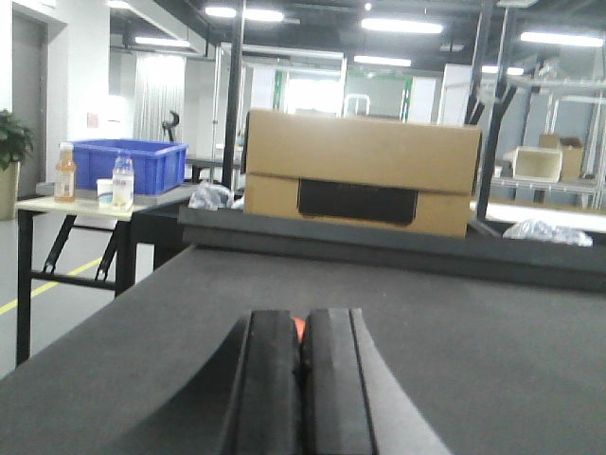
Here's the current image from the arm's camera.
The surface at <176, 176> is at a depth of 1845 millimeters.
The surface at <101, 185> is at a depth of 1485 millimeters.
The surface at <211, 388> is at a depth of 84 millimeters.
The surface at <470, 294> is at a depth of 822 millimeters.
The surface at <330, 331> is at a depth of 100 millimeters.
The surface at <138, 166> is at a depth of 1567 millimeters.
